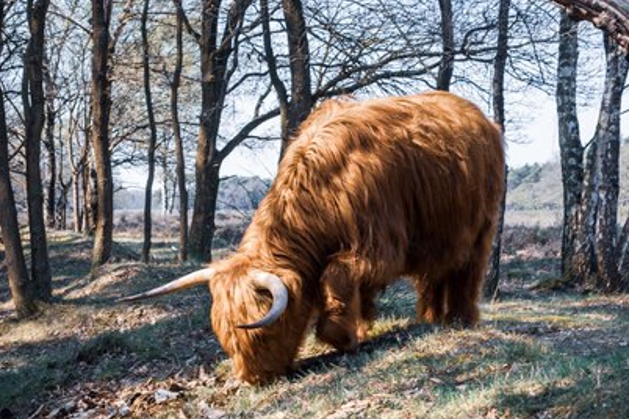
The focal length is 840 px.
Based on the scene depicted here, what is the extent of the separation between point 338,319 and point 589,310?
6.33m

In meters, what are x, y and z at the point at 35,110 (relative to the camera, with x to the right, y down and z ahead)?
(-5.30, -1.89, 16.35)

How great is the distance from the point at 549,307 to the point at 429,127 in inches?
210

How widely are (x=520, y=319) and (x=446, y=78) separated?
6.12 m

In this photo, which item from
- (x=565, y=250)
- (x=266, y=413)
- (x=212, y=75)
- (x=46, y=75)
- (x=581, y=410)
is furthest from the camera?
(x=46, y=75)

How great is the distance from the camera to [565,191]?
15.4 meters

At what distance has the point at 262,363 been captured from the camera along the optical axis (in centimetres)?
713

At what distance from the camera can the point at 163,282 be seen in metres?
15.2

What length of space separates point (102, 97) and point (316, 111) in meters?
10.7

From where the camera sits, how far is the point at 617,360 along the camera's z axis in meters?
5.93

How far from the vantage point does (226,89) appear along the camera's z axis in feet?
74.4

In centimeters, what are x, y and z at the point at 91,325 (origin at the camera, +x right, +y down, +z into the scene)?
(-338, 177, 1305)

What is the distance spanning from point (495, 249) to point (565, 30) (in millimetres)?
4634

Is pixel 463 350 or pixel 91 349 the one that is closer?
pixel 463 350

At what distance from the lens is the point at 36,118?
16.6 m

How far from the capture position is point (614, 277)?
47.7 feet

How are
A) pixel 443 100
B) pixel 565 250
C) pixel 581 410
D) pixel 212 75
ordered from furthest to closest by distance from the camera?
pixel 212 75
pixel 565 250
pixel 443 100
pixel 581 410

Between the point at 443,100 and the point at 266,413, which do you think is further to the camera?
the point at 443,100

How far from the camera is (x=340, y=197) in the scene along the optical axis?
7284mm

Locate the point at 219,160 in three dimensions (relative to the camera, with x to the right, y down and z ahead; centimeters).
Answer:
(-240, -126, 2154)

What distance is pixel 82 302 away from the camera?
1450 centimetres

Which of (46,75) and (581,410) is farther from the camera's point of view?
(46,75)

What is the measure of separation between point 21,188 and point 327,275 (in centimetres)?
6009
